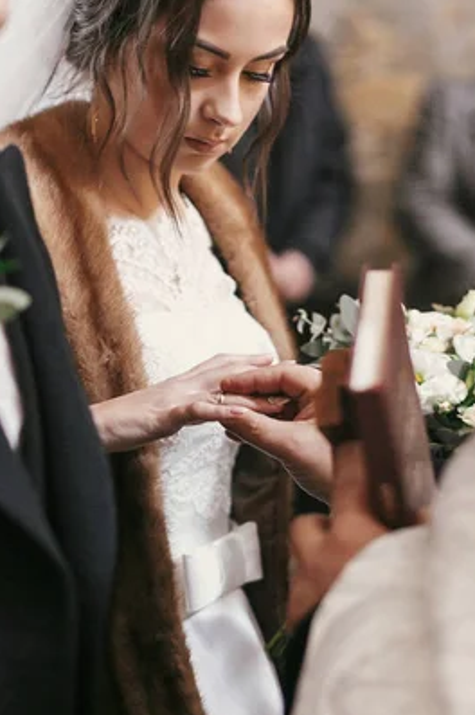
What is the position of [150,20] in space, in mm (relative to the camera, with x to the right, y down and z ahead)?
(-84, -323, 1261)

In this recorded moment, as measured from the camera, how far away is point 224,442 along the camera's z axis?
1.45 meters

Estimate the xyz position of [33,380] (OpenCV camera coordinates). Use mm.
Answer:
(-155, 18, 1005)

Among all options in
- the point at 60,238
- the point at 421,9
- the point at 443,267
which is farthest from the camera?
the point at 421,9

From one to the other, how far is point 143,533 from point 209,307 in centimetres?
27

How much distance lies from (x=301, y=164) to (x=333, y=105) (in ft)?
0.78

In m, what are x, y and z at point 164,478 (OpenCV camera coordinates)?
(-0.08, 0.12, 1.37)

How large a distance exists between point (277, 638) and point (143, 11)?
0.69m

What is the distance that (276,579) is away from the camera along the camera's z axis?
151cm

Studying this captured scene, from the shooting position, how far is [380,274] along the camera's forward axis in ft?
3.46

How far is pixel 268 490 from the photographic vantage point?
5.03 feet

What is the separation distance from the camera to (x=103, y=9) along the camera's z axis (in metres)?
1.28

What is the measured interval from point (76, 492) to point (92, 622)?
103 mm

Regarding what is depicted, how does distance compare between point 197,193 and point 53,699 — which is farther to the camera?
point 197,193

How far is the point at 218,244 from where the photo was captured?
4.86ft

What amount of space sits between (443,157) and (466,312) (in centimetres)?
129

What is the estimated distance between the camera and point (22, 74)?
1298 millimetres

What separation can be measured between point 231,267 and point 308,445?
31 centimetres

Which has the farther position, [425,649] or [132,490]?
[132,490]

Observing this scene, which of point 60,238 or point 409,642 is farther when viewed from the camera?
point 60,238

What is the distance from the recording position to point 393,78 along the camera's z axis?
2989 millimetres

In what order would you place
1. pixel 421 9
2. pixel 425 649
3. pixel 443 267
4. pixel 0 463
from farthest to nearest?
pixel 421 9
pixel 443 267
pixel 0 463
pixel 425 649

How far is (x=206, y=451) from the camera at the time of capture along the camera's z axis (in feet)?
4.67
